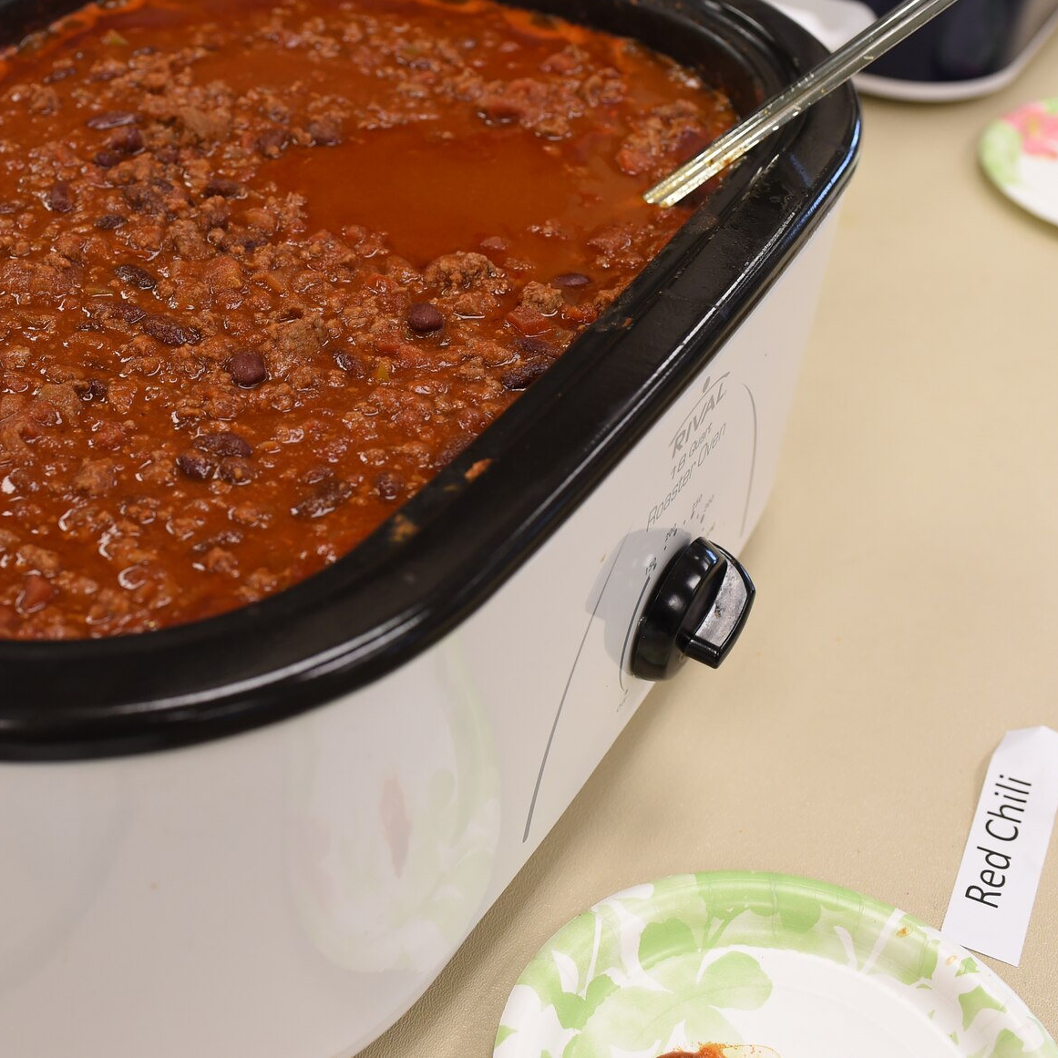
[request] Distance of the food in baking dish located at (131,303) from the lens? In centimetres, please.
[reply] Approx. 71.5 cm.
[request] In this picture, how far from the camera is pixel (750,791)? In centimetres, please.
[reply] Approx. 74.4 cm.
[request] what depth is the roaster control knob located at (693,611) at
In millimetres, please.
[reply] Approx. 651 mm.
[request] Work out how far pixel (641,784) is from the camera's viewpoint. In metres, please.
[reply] Approx. 0.745 m.
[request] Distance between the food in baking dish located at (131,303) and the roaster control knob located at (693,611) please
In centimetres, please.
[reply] Approx. 21.0 cm.
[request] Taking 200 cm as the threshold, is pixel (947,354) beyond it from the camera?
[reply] No.
